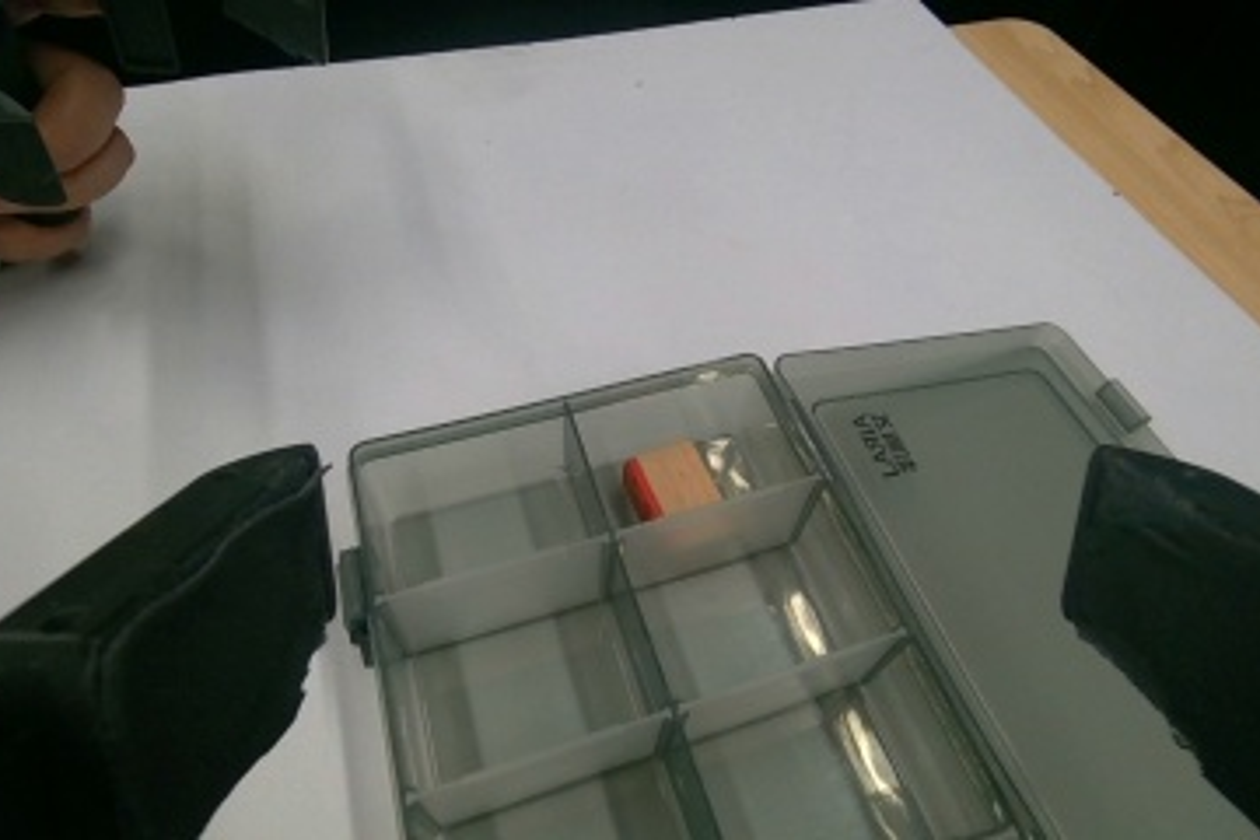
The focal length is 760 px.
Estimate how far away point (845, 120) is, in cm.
40.1
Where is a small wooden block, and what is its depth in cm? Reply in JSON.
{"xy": [666, 477], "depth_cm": 24.5}
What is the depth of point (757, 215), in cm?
35.3
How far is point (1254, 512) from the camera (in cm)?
6.9
